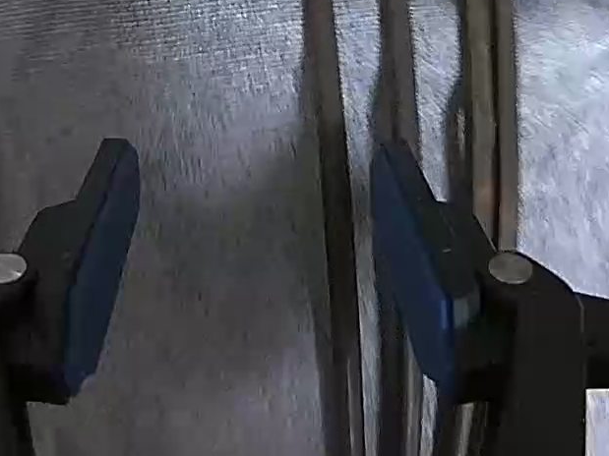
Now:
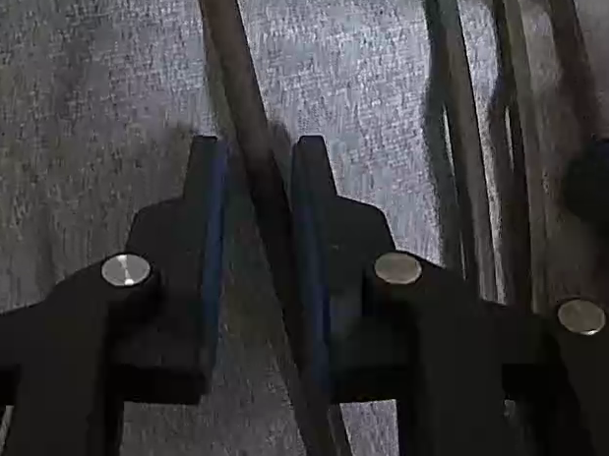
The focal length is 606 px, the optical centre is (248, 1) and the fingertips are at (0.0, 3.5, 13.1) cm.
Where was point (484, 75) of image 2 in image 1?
[435, 71]
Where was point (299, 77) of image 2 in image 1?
[246, 60]
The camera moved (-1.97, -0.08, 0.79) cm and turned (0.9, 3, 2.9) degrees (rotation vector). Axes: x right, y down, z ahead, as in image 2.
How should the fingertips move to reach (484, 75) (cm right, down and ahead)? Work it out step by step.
Match in image 1: (435, 71)
Lens distortion: too large to triangulate
Depth ~ 15.7 cm
Right of the camera ~ 6.5 cm
Down from the camera ~ 2.0 cm
From the fingertips = (right, down, depth) - fingertips = (6.5, 2.0, 15.7) - (0.0, 3.5, 13.1) = (6.5, -1.5, 2.6) cm
Between the fingers? no
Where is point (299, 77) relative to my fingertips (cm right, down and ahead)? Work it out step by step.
Match in image 1: (246, 60)
Lens distortion: small
With the camera's turn undone = (246, 60) rotated by (-0.9, -3, -2.9) degrees = (217, 71)
Shift in x = 217 - 299 = -82 px
Pixels from centre = 217 - 248 = -31 px
Depth = (focal length * move right - pixels from centre * move ahead) / shift = (606 * (-1.97) - (-31) * 0.79) / (-82) = (-1193.82 - (-24.49)) / (-82) = -1169.33 / (-82) = 14.3 cm
Right of the camera = (x - centre x) * depth / focal length = (299 - 248) * 14.3 / 606 = 1.2 cm
Down from the camera = (y - centre y) * depth / focal length = (77 - 1) * 14.3 / 606 = 1.8 cm
From the fingertips = (right, down, depth) - fingertips = (1.2, 1.8, 14.3) - (0.0, 3.5, 13.1) = (1.2, -1.7, 1.2) cm
Between the fingers? no
